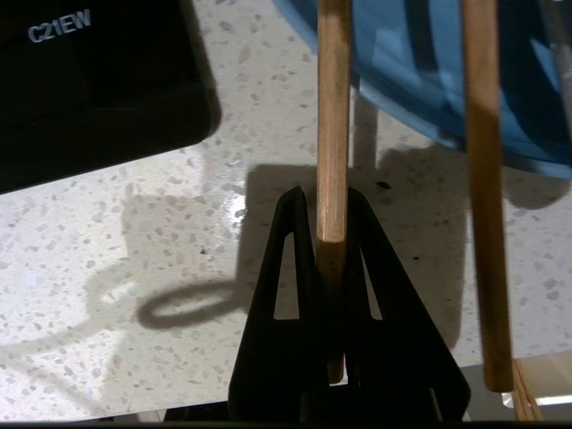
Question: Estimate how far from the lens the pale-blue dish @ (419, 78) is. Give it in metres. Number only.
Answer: 0.11

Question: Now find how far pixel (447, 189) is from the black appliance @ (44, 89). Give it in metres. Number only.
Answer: 0.14

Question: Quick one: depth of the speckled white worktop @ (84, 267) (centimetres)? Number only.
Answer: 15

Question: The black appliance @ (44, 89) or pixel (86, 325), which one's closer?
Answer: black appliance @ (44, 89)

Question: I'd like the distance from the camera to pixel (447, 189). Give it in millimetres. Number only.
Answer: 127

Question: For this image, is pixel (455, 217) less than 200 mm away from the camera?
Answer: Yes

